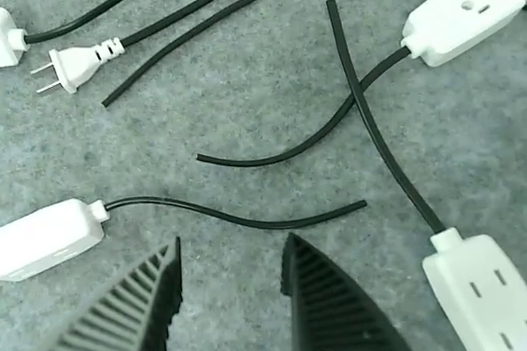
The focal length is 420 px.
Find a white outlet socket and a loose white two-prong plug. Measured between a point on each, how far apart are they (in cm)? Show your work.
White outlet socket: at (39, 238), depth ≈ 19.0 cm
Loose white two-prong plug: at (71, 65), depth ≈ 23.2 cm
Offset across the image ≈ 8.9 cm
Depth offset = 23.2 - 19.0 = 4.2 cm
Straight-line distance = √(offset across the image² + depth offset²) = √(8.9² + 4.2²) = 9.8 cm
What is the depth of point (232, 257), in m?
0.208
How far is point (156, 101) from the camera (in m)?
0.235
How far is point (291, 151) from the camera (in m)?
0.216
